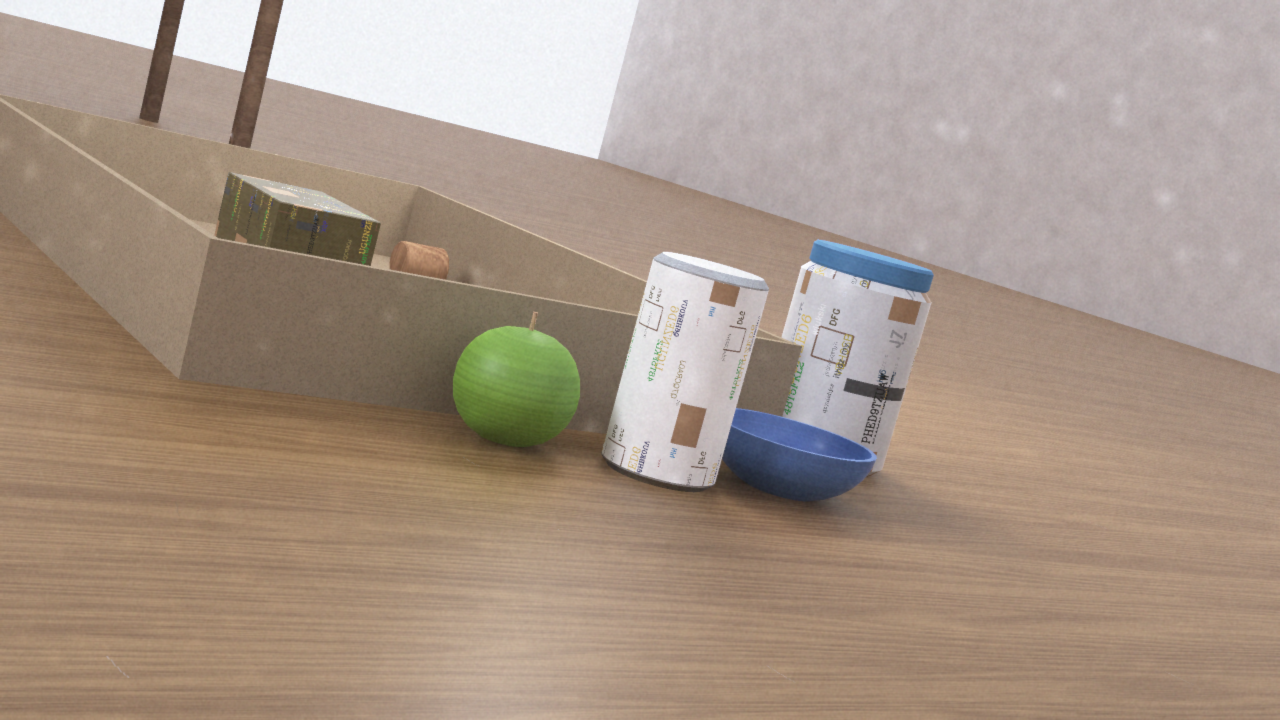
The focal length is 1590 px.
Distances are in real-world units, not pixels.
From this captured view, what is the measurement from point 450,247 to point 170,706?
3.356 feet

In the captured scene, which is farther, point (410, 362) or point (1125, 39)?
point (1125, 39)

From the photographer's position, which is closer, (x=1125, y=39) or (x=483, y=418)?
(x=483, y=418)

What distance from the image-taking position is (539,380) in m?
0.84

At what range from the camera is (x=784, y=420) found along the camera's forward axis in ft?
3.24

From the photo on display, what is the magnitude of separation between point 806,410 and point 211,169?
644mm

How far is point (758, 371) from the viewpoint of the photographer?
3.349ft

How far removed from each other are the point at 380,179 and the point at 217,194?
0.15 meters

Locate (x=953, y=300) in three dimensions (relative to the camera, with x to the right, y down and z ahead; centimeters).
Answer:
(65.2, -12.4, 329.6)

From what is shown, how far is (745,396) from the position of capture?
40.18 inches

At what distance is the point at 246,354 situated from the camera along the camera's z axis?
0.83 metres

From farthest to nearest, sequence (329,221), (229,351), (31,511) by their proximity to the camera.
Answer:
(329,221) → (229,351) → (31,511)

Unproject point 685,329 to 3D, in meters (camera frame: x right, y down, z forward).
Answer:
(0.024, -0.016, 0.849)

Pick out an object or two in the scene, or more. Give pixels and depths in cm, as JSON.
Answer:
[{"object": "jar", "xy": [855, 342], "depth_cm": 102.1}, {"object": "cylinder", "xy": [420, 260], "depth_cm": 134.6}]

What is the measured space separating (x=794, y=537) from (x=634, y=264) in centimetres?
135.0

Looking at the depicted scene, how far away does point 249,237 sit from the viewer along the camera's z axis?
1.16 meters

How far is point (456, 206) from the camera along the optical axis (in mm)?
1442

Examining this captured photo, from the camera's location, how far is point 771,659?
0.62m
